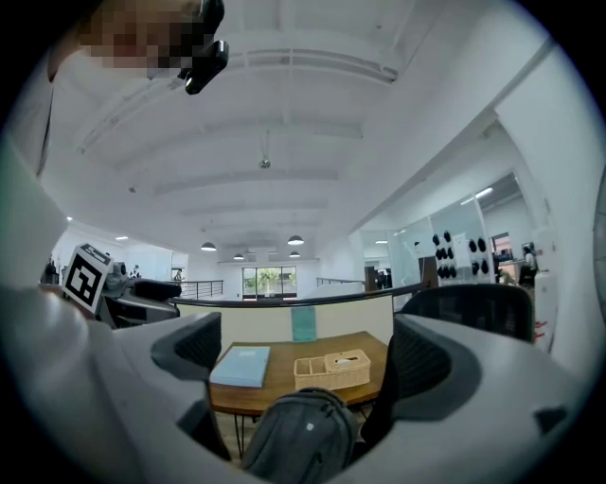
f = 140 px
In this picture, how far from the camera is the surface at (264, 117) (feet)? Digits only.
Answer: 6.1
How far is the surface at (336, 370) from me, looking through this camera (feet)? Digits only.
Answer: 1.5
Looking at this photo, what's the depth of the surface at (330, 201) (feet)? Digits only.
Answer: 14.6
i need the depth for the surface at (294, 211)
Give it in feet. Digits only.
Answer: 16.7
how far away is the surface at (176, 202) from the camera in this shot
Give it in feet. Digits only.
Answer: 12.6
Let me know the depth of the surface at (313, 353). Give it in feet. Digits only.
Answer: 2.4
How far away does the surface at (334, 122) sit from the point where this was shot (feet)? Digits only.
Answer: 6.7
